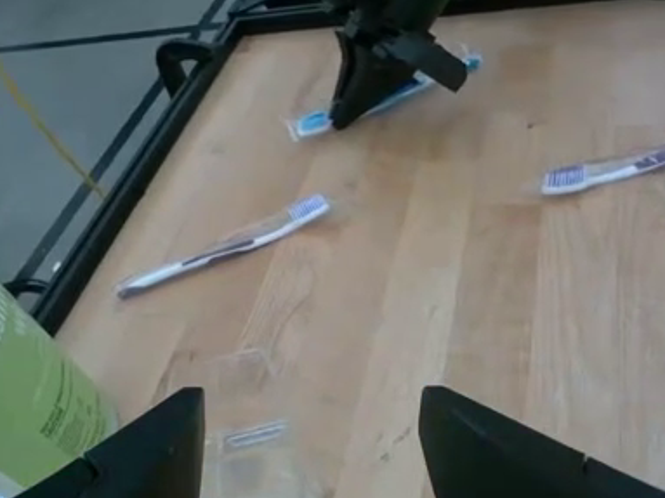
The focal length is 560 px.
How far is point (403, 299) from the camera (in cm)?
38.5
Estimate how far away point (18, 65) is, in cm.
306.8
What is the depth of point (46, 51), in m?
3.063
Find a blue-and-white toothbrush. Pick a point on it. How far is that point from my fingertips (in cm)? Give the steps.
Where the fingertips would meet: pixel (310, 406), depth: about 11.0 cm
Blue-and-white toothbrush: pixel (309, 209), depth: about 44.6 cm
Forward = object depth - fingertip depth = 44.6 - 11.0 = 33.6 cm
Right of the fingertips: about 3.1 cm
Down from the fingertips: about -9.7 cm
Straight-line distance = sqrt(forward^2 + right^2 + down^2) = sqrt(33.6^2 + 3.1^2 + (-9.7)^2) = 35.1 cm
